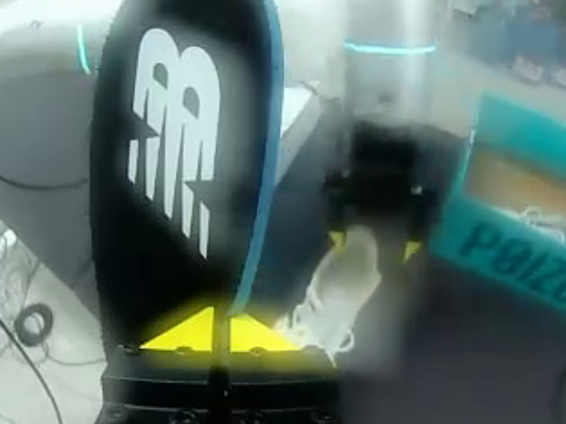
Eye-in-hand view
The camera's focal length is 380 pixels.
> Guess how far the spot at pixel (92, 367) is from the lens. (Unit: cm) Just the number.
124.9
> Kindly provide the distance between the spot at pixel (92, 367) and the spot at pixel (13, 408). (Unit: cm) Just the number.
43.3
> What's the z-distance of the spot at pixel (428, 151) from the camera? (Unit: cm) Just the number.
75.7
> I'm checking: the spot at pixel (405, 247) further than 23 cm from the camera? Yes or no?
Yes.
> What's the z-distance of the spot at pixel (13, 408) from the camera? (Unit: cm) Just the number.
110.9
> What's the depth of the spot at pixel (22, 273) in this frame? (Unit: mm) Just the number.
1475
